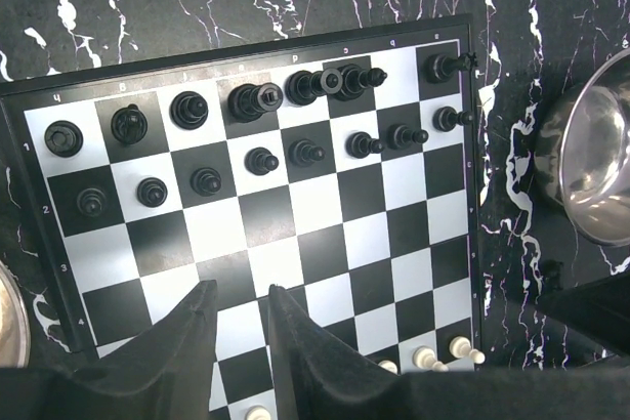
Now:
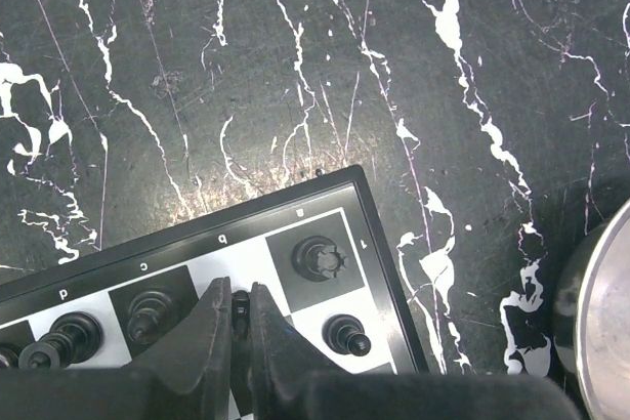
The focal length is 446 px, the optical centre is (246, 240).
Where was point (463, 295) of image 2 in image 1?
[495, 117]
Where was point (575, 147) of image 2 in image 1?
[571, 35]
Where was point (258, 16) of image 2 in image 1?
out of view
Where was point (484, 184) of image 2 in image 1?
[521, 48]
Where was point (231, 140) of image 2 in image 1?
out of view
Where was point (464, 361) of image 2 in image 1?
[487, 158]
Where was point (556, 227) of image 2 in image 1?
[549, 85]
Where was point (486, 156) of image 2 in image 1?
[527, 29]
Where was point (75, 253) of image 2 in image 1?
[285, 36]
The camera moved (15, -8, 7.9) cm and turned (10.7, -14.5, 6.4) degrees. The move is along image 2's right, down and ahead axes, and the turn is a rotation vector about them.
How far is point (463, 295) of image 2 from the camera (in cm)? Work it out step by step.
Same point in image 1: (495, 117)
Lens distortion: small
With the camera's turn undone = (495, 117) rotated by (-10.7, 14.5, -6.4) degrees = (641, 151)
Parallax in x = 641 − 463 = 178 px
Pixels from centre = 641 − 246 = 395 px
Depth = (focal length × move right − pixels from centre × move ahead) ÷ parallax = (446 × 15 − 395 × 7.9) ÷ 178 = (6690 − 3120.5) ÷ 178 = 3569.5 ÷ 178 = 20.1 cm
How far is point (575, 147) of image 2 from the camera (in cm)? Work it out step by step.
Same point in image 1: (571, 35)
Lens distortion: small
With the camera's turn undone = (571, 35) rotated by (-10.7, 14.5, -6.4) degrees = (719, 47)
Parallax in x = 719 − 575 = 144 px
Pixels from centre = 719 − 246 = 473 px
Depth = (focal length × move right − pixels from centre × move ahead) ÷ parallax = (446 × 15 − 473 × 7.9) ÷ 144 = (6690 − 3736.7) ÷ 144 = 2953.3 ÷ 144 = 20.5 cm
